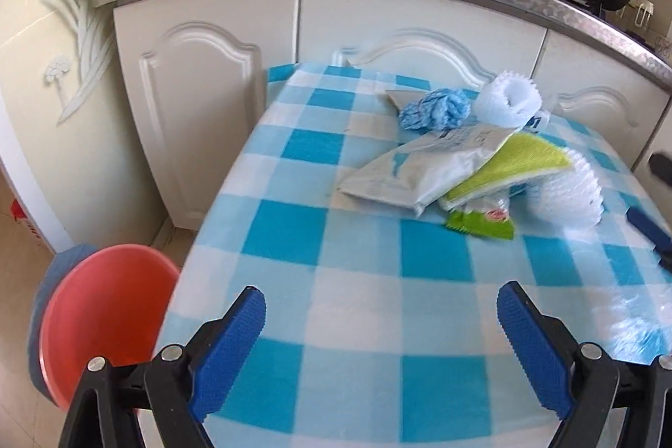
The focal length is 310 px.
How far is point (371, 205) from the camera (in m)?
0.252
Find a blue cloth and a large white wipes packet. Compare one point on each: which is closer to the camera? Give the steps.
Blue cloth: at (444, 108), depth: about 27.3 cm
Large white wipes packet: at (411, 176), depth: about 21.1 cm
Comparison: 21.1 < 27.3
Closer: large white wipes packet
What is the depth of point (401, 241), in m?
0.230
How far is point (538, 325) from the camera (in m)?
0.079
